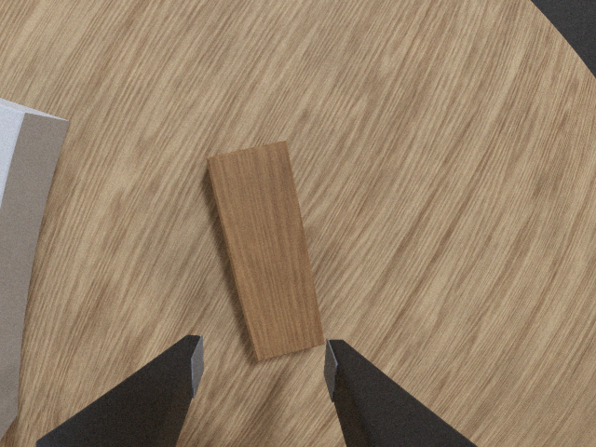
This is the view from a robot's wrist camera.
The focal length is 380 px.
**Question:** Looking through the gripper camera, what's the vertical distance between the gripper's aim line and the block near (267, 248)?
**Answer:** Up: 3.7 cm

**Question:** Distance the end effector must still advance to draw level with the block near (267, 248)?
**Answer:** 4.1 cm

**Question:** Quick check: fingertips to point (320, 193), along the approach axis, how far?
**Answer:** 6.3 cm

